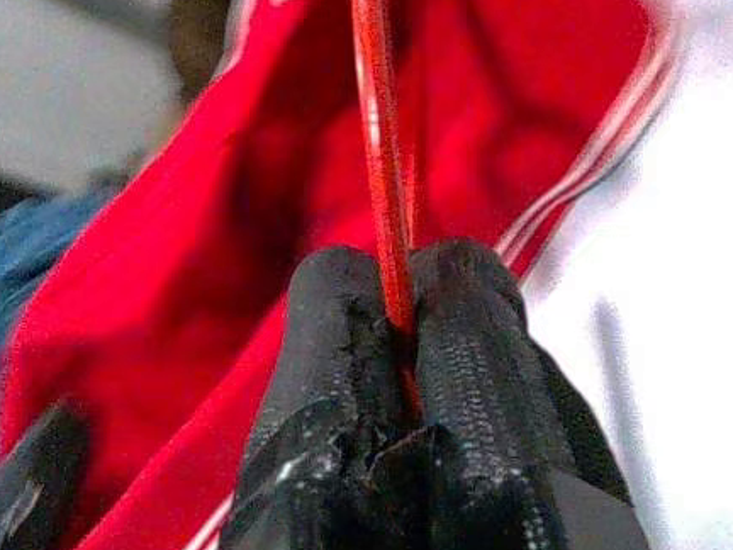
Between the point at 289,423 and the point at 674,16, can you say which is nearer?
the point at 289,423

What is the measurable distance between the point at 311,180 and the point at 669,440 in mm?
130

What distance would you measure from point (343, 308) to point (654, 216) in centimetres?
12.4

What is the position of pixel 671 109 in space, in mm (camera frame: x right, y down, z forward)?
(80, -44, 178)

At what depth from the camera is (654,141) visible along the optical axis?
18.0 cm

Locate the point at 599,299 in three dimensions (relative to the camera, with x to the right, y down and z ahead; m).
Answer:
(0.060, 0.006, 0.178)

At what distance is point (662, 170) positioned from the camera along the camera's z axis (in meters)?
0.175

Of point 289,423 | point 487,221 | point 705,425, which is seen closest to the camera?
point 289,423

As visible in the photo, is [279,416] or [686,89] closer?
[279,416]

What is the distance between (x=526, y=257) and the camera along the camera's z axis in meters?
0.202

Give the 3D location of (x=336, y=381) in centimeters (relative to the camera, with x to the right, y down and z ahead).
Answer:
(-0.3, 1.0, 6.6)

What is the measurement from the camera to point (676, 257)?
16.4cm

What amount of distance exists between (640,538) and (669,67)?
158mm

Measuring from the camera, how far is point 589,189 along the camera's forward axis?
0.191 meters

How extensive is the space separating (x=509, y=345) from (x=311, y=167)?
16.4cm

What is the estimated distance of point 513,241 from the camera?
0.203 meters

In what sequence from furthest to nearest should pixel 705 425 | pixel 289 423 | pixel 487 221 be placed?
pixel 487 221, pixel 705 425, pixel 289 423

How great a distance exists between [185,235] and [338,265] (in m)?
0.141

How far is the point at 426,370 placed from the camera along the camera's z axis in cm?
7.0

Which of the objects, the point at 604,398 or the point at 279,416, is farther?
the point at 604,398

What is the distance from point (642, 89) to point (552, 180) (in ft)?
0.114

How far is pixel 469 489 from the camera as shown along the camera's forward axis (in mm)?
58

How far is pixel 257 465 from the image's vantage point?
6.2 cm
